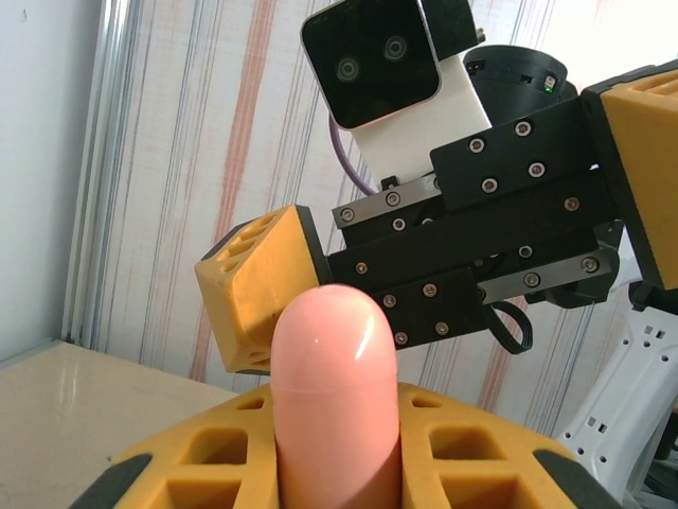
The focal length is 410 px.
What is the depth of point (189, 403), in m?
0.64
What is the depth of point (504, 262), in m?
0.16
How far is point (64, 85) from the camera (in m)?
0.71
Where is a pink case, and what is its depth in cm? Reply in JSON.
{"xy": [333, 350], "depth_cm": 6.1}
